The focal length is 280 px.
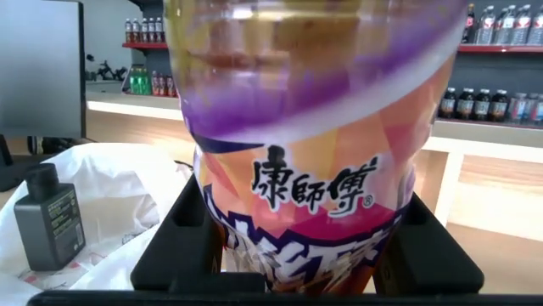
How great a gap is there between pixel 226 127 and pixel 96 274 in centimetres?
31.3

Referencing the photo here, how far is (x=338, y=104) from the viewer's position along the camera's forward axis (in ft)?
0.17

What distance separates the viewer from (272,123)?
0.180ft

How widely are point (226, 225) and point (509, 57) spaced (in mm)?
1990

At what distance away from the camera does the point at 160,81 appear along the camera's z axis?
209.9 cm

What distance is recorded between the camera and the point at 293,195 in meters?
0.06

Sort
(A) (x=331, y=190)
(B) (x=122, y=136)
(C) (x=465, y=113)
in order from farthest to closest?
1. (C) (x=465, y=113)
2. (B) (x=122, y=136)
3. (A) (x=331, y=190)

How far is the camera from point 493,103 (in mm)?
1498

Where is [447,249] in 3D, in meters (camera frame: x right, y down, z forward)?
(0.047, 0.025, 0.074)

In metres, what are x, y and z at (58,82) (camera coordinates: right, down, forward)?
(-0.466, -0.155, 0.611)

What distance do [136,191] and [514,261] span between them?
611 millimetres

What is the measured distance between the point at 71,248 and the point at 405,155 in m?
0.47

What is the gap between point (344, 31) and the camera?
0.155ft

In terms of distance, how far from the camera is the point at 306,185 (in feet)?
0.20

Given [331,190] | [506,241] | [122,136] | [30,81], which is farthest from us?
[122,136]

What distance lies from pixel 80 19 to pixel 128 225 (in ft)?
1.45

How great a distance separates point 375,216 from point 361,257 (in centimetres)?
1.6

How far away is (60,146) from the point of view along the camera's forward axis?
0.79 m

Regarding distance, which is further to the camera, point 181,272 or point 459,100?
point 459,100

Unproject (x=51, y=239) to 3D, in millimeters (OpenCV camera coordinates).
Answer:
(-284, 111, 359)

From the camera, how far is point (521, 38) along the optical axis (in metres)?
1.35

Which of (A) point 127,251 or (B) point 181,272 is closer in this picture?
(B) point 181,272

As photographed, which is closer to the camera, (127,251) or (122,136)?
(127,251)
